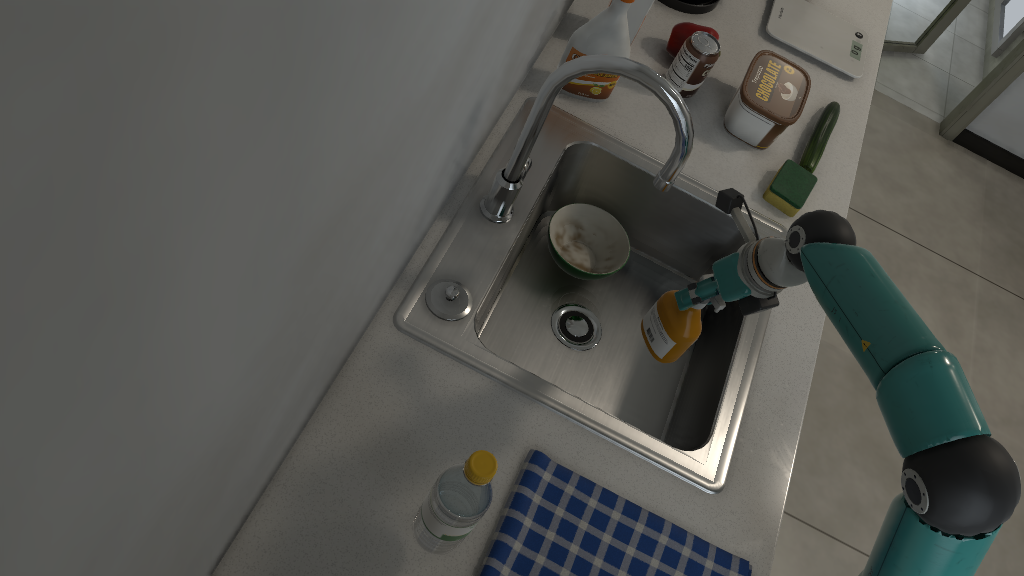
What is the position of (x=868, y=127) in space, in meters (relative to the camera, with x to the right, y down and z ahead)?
(1.324, -0.596, 3.271)

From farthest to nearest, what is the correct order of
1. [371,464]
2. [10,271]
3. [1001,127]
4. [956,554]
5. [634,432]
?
[1001,127]
[634,432]
[371,464]
[956,554]
[10,271]

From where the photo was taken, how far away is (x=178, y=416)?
0.537 metres

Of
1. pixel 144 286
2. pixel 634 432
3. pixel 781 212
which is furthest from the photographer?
pixel 781 212

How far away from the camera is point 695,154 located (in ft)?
5.076

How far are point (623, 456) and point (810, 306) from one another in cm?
46.0

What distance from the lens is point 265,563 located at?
3.221ft

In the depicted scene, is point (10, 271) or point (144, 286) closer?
point (10, 271)

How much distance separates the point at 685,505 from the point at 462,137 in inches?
22.38

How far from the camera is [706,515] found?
1172 millimetres

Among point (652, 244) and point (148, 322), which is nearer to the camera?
point (148, 322)

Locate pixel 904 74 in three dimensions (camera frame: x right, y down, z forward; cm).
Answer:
(157.2, -85.5, 352.7)

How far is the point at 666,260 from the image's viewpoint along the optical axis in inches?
63.34

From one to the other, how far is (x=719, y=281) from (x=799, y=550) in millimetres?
1435

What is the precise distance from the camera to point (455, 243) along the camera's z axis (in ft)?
4.234

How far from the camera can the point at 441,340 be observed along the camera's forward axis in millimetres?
1196

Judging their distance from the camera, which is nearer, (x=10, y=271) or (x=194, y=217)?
(x=10, y=271)

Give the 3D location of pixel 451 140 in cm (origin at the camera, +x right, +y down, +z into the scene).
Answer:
(-7.3, -17.8, 106.3)

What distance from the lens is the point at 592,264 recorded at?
5.115 feet

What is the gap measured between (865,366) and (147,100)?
71.5 centimetres

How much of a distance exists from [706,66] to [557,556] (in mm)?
900

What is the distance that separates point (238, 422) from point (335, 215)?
0.619 feet

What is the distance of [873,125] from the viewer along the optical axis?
10.781 feet
